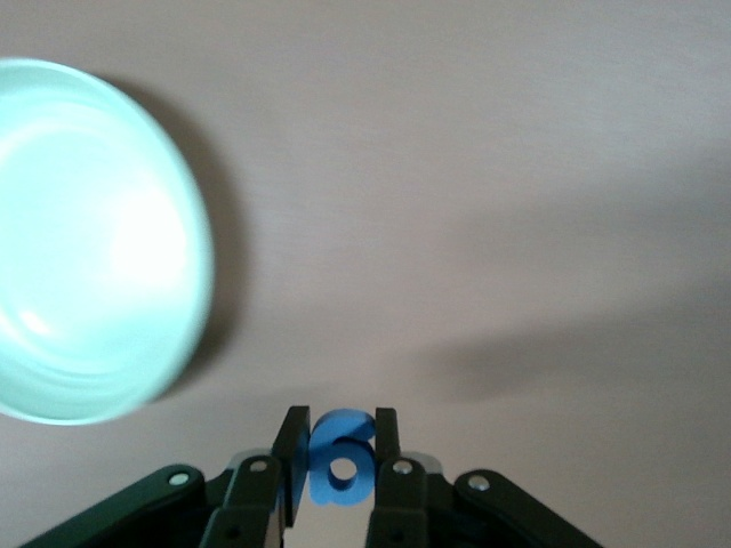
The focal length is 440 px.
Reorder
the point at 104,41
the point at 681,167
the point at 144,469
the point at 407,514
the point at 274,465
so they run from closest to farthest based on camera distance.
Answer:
the point at 407,514 → the point at 274,465 → the point at 681,167 → the point at 104,41 → the point at 144,469

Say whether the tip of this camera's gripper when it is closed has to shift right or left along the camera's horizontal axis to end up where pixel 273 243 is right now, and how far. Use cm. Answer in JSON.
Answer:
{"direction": "left", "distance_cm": 4.3}

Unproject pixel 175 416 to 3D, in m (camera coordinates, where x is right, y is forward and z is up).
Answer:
(-0.120, 0.272, -0.085)

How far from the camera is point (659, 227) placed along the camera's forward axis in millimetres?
219

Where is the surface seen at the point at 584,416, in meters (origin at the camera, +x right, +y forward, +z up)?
(0.116, 0.237, -0.074)

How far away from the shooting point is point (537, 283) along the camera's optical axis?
0.231 meters

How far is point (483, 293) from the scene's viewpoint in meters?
0.235

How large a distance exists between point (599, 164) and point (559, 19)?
0.072 meters

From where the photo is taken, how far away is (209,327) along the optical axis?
25.9 centimetres

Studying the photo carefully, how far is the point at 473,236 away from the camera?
0.761 feet

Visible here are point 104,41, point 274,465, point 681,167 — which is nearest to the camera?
point 274,465

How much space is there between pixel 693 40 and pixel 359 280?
197mm

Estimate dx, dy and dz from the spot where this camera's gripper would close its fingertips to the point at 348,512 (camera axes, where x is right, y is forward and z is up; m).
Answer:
(-0.002, 0.100, -0.078)

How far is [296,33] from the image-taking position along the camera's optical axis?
9.05 inches

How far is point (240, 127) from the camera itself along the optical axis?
24.1 centimetres

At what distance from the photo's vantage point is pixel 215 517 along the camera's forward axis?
90 mm

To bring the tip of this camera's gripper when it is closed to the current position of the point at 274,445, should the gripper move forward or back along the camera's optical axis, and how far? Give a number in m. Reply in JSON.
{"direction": "back", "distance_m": 0.033}

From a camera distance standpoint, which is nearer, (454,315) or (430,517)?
(430,517)

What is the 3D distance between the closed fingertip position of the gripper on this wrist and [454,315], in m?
0.103

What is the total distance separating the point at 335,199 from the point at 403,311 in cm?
7.1

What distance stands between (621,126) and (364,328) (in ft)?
0.543

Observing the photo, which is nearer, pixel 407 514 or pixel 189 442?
pixel 407 514

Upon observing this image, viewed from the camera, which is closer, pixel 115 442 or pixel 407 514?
pixel 407 514

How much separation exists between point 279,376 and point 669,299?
213mm

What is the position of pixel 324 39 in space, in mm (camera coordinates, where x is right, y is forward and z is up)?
(-23, 228, 124)

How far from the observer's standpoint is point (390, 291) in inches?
9.53

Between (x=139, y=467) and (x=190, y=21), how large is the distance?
0.881ft
